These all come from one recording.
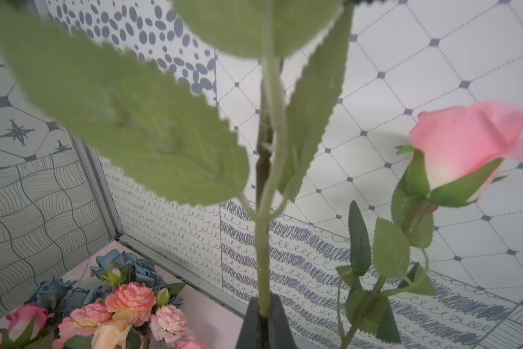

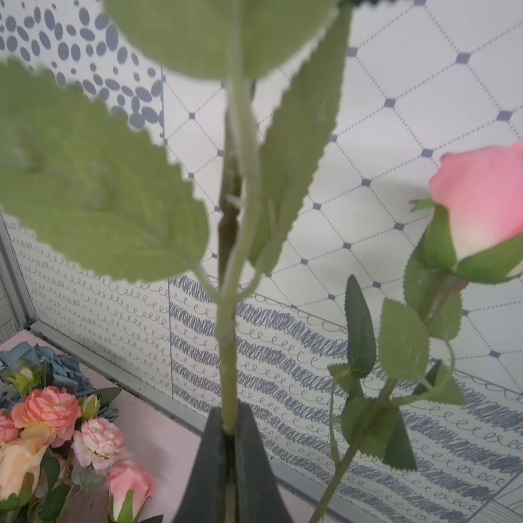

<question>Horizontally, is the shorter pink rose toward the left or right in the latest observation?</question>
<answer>Left</answer>
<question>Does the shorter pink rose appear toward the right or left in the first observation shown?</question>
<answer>Left</answer>
